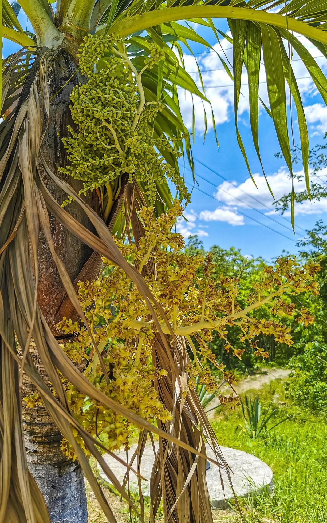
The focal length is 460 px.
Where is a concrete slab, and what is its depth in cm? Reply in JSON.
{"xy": [236, 460], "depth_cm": 372.0}
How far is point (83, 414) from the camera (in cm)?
91.6
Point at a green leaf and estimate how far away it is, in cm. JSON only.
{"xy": [278, 94], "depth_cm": 124.2}
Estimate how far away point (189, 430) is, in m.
1.282
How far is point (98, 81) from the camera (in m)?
1.072
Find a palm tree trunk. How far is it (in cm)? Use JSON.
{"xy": [51, 299], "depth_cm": 116.0}
